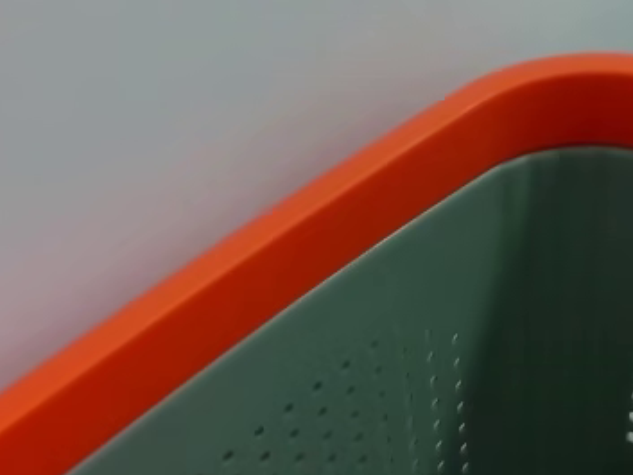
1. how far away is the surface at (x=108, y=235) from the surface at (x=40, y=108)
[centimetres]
My estimate is 3.6 cm.
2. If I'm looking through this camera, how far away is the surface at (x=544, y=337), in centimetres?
The depth is 32.9 cm.
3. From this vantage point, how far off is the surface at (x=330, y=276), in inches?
Looks like 10.3 in.
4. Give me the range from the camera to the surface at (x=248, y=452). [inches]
The depth is 10.5 in.
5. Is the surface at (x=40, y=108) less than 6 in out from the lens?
No
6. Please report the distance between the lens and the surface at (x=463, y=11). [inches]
Approximately 11.7 in.
